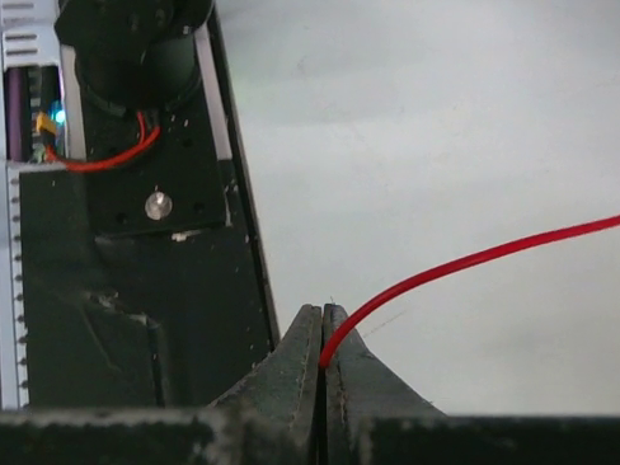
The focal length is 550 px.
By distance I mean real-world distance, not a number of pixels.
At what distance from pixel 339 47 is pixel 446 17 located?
0.088m

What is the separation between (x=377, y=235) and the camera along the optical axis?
321mm

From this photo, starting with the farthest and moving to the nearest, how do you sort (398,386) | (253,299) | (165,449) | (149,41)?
(253,299) > (149,41) > (398,386) > (165,449)

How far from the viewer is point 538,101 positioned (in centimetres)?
37.9

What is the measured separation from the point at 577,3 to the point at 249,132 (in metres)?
0.287

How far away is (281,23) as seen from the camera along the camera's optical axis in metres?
0.369

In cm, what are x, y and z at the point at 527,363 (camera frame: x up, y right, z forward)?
(-7.5, 12.4, 30.5)

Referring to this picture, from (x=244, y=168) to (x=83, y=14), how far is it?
0.123 m

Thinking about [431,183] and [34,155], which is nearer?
[34,155]

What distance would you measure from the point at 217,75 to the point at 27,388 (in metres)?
0.210

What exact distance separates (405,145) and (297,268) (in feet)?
0.360

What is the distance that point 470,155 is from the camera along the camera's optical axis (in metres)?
0.353

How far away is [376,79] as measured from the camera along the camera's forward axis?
0.364m

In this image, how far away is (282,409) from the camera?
0.257 feet

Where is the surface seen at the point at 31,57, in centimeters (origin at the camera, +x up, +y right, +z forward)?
(10.3, -16.4, 32.8)

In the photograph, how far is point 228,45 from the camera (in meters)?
0.355

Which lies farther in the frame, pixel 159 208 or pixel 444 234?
pixel 444 234

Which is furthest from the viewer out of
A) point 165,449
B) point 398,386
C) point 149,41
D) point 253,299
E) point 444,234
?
point 444,234

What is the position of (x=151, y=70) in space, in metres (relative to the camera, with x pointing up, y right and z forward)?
(0.082, -0.080, 0.281)

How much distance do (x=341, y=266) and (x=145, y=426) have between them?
10.92 inches

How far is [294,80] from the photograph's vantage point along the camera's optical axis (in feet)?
1.158

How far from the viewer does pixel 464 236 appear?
32.9 centimetres

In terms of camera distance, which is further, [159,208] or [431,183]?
[431,183]
